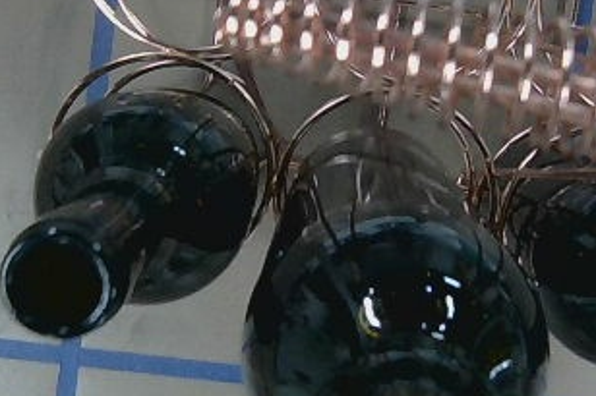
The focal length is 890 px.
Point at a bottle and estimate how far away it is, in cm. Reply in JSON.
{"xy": [149, 178], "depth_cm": 25.4}
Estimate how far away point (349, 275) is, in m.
0.188
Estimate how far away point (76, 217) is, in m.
0.211
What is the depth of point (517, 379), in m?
0.189
